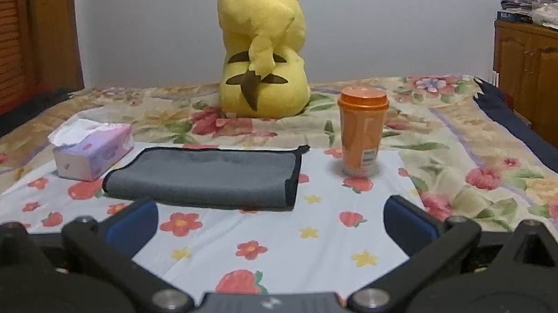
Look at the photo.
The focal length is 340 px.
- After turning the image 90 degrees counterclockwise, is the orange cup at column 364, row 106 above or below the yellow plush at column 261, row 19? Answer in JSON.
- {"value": "above"}
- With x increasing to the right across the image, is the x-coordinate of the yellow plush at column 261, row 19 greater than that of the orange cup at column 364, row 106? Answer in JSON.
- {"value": "no"}
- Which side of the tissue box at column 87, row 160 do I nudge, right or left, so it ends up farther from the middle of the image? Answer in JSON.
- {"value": "right"}
